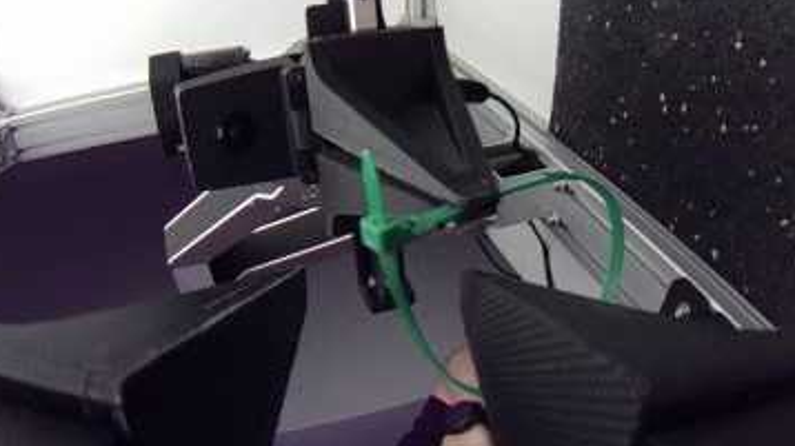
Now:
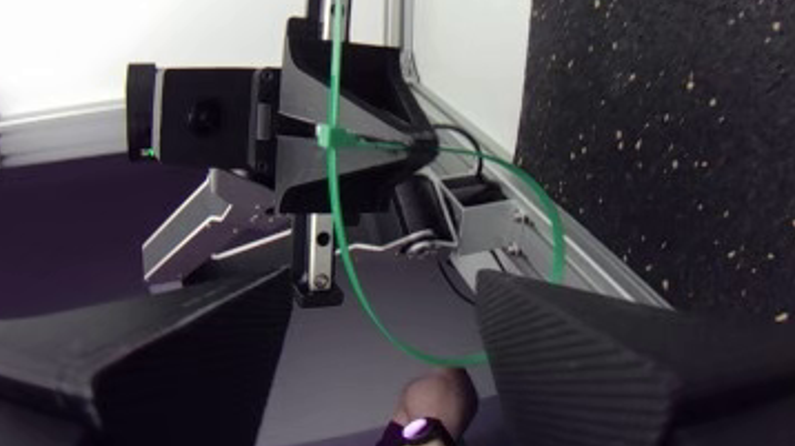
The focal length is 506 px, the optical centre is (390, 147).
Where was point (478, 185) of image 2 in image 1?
[515, 153]
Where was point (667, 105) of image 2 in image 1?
[714, 66]
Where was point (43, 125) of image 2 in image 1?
[60, 115]
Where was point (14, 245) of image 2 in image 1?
[39, 236]
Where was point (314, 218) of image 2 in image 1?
moved
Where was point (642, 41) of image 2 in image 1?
out of view
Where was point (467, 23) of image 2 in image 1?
out of view
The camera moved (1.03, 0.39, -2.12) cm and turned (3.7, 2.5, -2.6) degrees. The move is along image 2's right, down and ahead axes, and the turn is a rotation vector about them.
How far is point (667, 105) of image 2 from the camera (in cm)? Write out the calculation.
In image 1: (714, 66)
Lens distortion: too large to triangulate
Depth by eye ≈ 31.3 cm
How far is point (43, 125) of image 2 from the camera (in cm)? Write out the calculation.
In image 1: (60, 115)
Lens distortion: too large to triangulate
Depth by eye ≈ 66.9 cm
